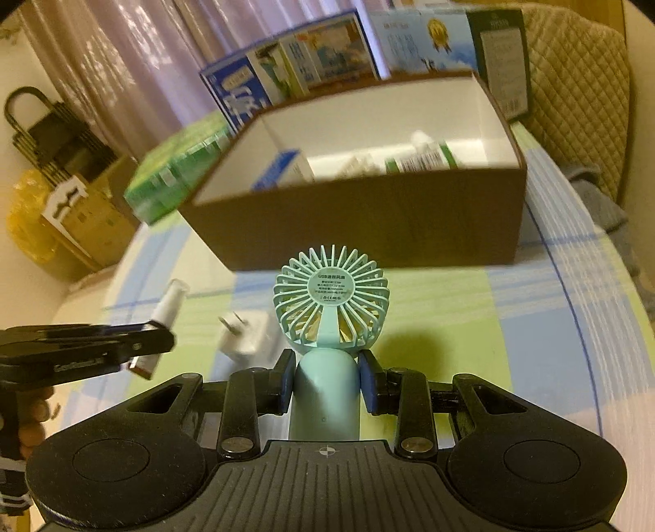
Say the depth of the spot at pixel (x=98, y=136). (Unit: m) Digits only.
1.389
Say the depth of the spot at pixel (x=441, y=67). (Unit: m) Digits only.
0.372
Say the depth of the spot at pixel (x=389, y=321). (Unit: m) Digits only.
0.278
Say the depth of the spot at pixel (x=374, y=373). (Unit: m) Digits only.
0.105
Say the depth of the box located at (x=368, y=221). (Unit: m) Digits only.
0.259
Say the depth of the mint-green handheld fan located at (x=329, y=303). (Unit: m) Digits only.
0.139
How far apart, point to point, are the mint-green handheld fan located at (x=329, y=303) and the box located at (x=368, y=221) in m? Digits only.
0.140
